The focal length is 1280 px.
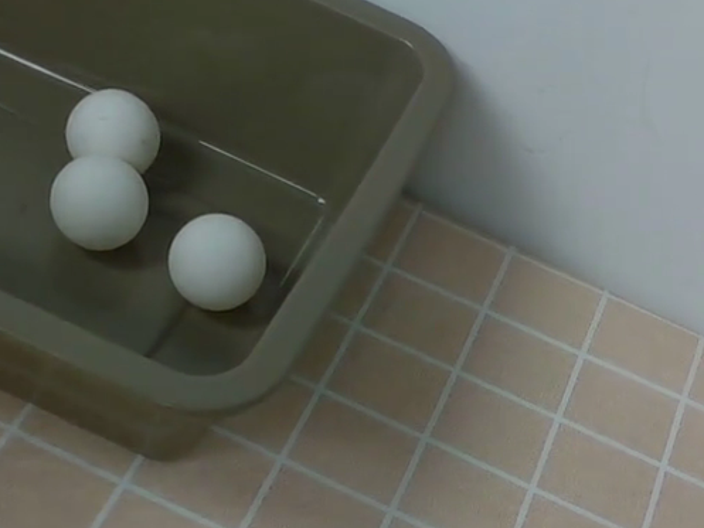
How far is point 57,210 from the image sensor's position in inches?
21.27

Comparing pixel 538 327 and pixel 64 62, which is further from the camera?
pixel 64 62

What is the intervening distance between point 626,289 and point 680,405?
0.219 feet

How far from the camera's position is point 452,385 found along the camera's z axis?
0.546 metres

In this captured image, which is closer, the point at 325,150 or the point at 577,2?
the point at 577,2

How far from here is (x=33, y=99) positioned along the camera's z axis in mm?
611

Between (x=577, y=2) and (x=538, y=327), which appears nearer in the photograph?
(x=577, y=2)

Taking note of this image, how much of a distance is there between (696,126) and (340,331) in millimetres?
171

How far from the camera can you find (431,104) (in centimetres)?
52.5

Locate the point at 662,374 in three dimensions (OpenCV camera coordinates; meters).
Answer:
(0.139, 0.050, 0.576)

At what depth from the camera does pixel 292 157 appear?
60.4cm

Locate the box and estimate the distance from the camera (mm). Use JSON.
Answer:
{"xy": [274, 350], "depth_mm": 424}

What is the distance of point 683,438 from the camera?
1.816 feet

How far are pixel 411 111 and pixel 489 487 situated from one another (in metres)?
0.155

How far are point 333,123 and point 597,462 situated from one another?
0.191 metres

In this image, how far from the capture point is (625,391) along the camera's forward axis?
565 mm

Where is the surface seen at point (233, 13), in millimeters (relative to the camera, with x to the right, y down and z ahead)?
(-52, -110, 570)

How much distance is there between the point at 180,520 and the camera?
0.477 metres
